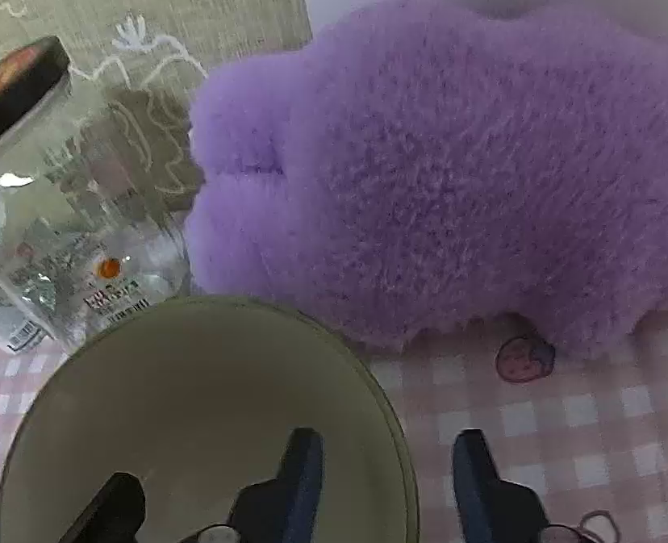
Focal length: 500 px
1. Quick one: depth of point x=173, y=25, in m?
0.207m
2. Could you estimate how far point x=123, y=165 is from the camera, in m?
0.187m
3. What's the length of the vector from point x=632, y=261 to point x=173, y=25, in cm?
21.8cm
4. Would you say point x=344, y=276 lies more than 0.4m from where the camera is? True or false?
false
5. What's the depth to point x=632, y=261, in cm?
14.5cm
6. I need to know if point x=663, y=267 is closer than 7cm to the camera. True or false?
false
